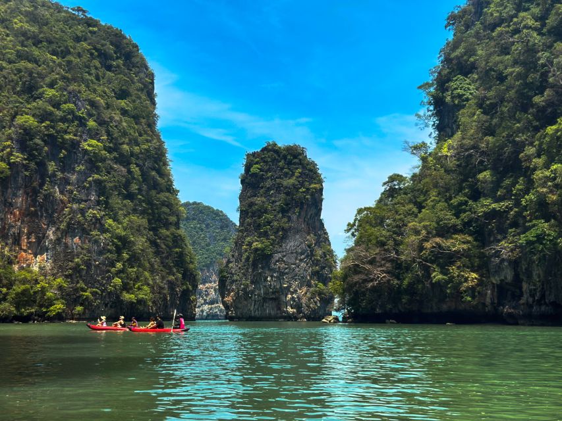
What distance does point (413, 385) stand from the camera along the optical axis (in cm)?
1141

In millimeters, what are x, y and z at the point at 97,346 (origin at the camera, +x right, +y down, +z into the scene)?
(-7936, 5903, 21547)

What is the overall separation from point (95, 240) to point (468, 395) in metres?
59.4

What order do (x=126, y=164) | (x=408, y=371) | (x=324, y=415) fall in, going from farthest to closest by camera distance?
(x=126, y=164)
(x=408, y=371)
(x=324, y=415)

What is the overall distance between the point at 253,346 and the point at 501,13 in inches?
1801

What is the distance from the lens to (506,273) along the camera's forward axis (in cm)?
4081

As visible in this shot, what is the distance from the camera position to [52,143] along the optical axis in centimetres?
6309

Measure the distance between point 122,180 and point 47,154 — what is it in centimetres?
1238

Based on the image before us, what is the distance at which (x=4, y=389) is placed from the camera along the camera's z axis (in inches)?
413

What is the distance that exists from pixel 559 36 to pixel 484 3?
74.0ft

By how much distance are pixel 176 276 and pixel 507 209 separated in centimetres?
5218

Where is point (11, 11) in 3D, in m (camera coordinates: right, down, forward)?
(-39.65, -29.33, 73.44)

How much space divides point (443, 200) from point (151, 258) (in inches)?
1682

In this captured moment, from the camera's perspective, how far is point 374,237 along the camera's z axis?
54250 millimetres

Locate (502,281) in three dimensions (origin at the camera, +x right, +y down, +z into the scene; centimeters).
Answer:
(1844, 590, 4156)

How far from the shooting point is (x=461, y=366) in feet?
47.7

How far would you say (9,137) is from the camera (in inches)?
2304

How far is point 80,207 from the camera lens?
6328 centimetres

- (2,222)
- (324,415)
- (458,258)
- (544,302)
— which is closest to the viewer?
(324,415)

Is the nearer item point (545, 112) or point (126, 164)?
point (545, 112)

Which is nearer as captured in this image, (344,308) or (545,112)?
(545,112)

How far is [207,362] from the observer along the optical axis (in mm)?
16797

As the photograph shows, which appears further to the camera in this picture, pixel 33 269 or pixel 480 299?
pixel 33 269
